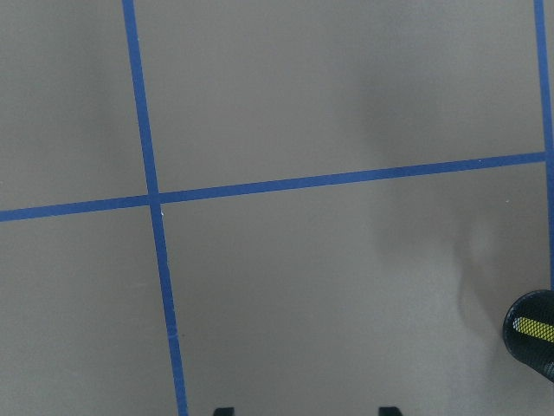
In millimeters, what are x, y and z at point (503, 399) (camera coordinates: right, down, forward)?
(243, 204, 429)

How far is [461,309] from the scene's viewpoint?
417mm

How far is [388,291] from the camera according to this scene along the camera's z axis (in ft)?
1.347

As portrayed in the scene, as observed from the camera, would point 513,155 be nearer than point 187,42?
No

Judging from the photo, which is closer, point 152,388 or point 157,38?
point 157,38

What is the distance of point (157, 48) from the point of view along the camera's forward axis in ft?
1.233

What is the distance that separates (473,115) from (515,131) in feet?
0.154

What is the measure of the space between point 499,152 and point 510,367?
22.8 cm

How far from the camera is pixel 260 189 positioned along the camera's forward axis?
393 millimetres

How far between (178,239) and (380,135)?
0.731 feet

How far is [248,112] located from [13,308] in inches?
11.65

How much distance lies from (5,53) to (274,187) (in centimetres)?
27.7

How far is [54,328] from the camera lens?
0.391 meters

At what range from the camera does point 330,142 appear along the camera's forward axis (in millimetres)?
394

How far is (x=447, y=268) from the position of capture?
0.413 meters

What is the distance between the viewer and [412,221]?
406mm

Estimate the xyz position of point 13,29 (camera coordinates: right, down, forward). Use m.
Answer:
(-0.242, -0.165, 0.366)

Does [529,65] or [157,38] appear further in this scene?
[529,65]

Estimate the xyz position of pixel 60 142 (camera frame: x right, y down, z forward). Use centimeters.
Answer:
(-20.4, -6.3, 37.7)

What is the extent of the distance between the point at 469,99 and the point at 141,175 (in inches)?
13.02

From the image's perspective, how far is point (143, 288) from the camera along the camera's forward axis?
0.394m
